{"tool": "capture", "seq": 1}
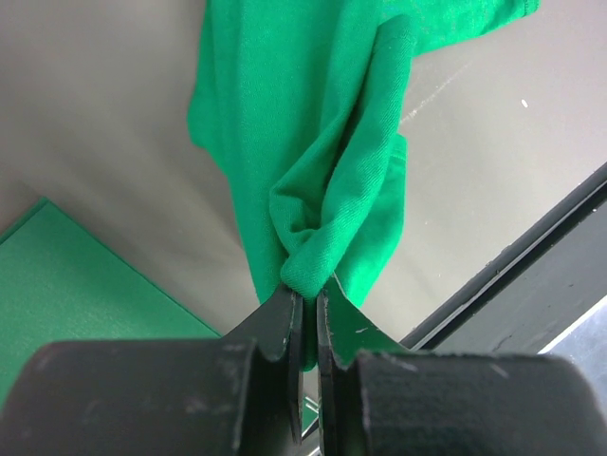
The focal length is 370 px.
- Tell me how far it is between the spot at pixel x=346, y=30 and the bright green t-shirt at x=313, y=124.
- 48 mm
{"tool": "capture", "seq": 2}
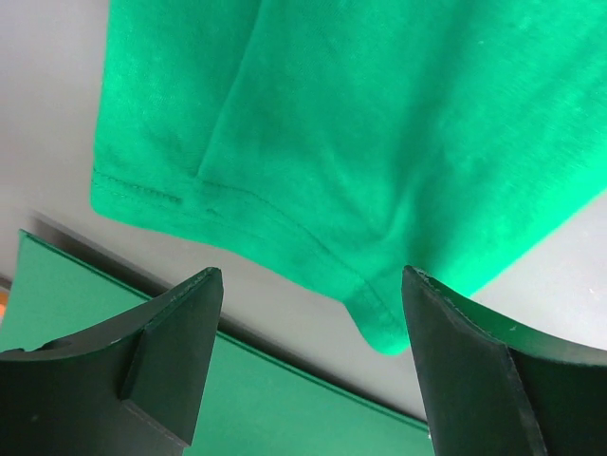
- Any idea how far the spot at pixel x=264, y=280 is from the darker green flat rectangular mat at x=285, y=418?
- 120 mm
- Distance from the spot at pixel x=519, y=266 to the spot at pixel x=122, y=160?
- 184 mm
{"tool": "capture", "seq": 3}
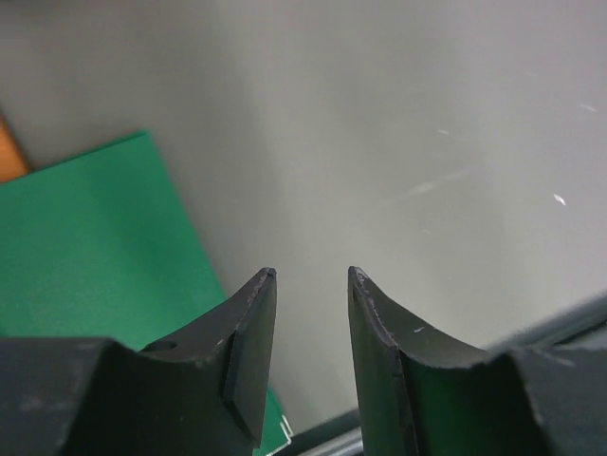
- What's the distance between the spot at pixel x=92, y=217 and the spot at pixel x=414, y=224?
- 273 mm
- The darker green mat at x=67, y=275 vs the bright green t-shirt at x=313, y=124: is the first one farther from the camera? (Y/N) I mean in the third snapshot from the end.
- Y
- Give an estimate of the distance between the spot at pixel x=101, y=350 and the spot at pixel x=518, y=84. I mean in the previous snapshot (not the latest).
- 132 mm
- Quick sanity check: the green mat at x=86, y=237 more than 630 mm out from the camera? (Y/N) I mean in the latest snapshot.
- N
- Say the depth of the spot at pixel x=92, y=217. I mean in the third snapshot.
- 278 mm
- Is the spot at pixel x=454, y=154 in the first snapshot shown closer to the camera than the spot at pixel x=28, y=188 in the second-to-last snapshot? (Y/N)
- N
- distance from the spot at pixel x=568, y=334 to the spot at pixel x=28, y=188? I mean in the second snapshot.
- 291 mm
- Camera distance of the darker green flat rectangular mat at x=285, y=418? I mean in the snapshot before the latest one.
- 261 mm
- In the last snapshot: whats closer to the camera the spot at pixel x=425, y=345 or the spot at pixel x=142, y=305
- the spot at pixel x=425, y=345
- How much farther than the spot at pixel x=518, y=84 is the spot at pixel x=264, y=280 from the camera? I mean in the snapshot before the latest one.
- 90 mm
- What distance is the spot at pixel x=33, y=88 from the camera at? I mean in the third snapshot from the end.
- 233 mm
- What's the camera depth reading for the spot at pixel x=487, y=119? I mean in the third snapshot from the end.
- 326 mm
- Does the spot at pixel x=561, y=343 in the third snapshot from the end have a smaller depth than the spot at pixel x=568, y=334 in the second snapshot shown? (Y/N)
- N
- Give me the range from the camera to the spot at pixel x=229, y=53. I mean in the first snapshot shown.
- 218 mm
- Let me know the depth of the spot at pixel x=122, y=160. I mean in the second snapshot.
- 170 mm
